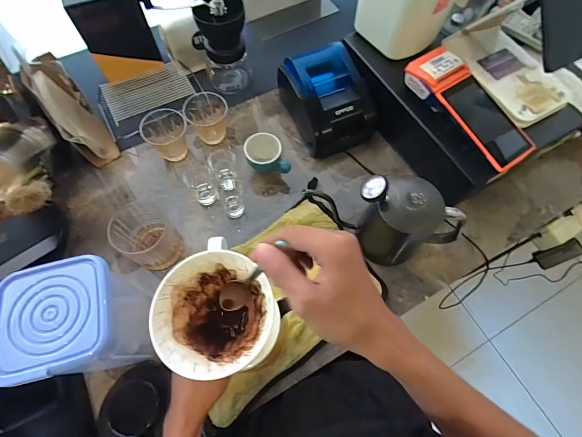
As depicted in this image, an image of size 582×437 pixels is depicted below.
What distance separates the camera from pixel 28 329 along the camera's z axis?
307 mm

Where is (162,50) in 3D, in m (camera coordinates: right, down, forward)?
(-0.266, -0.346, 0.675)

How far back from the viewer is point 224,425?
0.44 metres

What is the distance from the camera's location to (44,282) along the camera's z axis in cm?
32.3

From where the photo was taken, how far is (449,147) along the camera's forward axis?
518 millimetres

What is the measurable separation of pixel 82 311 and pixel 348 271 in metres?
0.26

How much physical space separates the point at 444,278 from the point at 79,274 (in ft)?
1.67

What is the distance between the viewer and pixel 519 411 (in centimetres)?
132.2

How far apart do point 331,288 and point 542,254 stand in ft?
1.92

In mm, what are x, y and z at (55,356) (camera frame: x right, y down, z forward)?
(-215, 126, 299)

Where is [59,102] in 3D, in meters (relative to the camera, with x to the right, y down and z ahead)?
(-0.390, -0.195, 0.550)

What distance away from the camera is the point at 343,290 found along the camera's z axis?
239 millimetres

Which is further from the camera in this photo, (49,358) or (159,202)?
(159,202)

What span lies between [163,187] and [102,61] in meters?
0.29

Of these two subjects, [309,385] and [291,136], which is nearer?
[309,385]

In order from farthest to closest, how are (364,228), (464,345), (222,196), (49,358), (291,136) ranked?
(464,345)
(291,136)
(222,196)
(364,228)
(49,358)

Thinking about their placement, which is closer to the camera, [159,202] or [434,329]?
[159,202]

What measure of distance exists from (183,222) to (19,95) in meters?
0.33

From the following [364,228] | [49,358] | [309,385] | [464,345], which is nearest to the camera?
[49,358]

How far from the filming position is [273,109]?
0.69 m

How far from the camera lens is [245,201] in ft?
1.98

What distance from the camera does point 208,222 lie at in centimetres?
56.5

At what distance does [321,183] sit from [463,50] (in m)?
0.34
